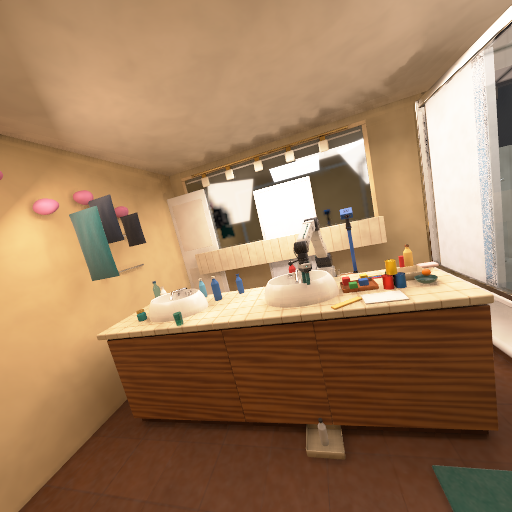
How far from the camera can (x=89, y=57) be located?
3.985 ft

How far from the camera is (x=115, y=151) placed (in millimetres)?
2378

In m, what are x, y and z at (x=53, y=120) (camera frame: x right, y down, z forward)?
(-1.563, -1.046, 1.659)

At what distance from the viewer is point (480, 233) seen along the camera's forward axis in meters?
1.644

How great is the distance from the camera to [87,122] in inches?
69.89

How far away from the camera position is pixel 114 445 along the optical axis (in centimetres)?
175.0

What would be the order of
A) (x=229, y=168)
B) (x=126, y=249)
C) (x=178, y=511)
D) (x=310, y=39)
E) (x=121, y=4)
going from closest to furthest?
(x=121, y=4) → (x=178, y=511) → (x=310, y=39) → (x=126, y=249) → (x=229, y=168)

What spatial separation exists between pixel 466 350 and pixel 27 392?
285.6 centimetres

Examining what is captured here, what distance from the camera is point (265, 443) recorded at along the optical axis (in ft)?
4.895

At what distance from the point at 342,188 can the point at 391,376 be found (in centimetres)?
230.6

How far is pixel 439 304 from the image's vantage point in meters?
1.106

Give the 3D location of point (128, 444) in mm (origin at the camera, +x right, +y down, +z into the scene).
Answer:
(-1026, 1517, 1729)

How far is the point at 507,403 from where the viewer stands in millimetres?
1394

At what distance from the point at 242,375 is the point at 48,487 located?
1.603 meters

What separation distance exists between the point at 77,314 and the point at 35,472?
1.097 m

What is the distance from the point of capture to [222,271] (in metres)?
3.486

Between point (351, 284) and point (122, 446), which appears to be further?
point (122, 446)

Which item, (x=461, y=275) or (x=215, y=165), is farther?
(x=215, y=165)

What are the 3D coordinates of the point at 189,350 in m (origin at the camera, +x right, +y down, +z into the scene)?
(-0.490, 0.697, 1.585)

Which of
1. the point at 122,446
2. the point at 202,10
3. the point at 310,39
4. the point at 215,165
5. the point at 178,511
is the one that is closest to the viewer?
the point at 202,10

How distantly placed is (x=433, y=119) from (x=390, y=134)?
974 millimetres

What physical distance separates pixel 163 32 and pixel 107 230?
1668 mm

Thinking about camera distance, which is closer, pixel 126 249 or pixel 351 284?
pixel 351 284
